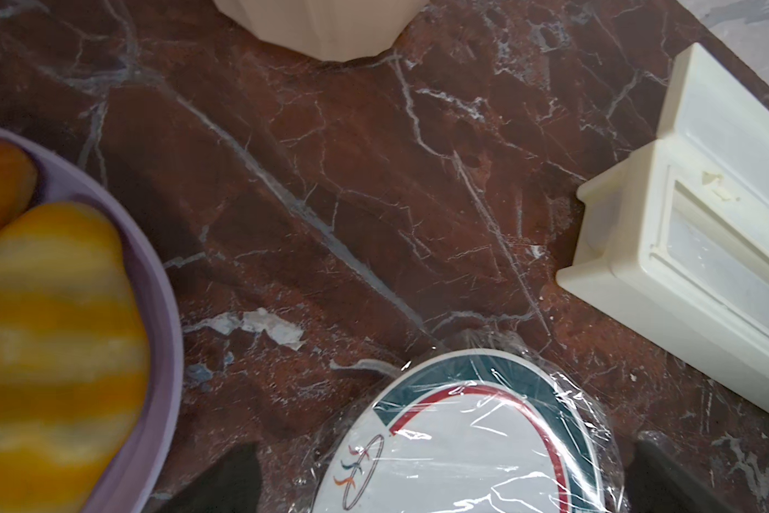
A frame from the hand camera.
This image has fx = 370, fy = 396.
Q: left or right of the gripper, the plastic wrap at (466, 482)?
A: right
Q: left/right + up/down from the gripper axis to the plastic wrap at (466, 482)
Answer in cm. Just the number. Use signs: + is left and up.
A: [-1.5, -12.0]
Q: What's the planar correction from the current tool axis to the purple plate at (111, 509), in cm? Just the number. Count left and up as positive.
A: [+12.5, -5.6]
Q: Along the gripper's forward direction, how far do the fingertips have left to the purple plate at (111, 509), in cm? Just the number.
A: 2.1
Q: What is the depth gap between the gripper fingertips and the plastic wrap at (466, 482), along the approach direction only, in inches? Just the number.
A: 2.9
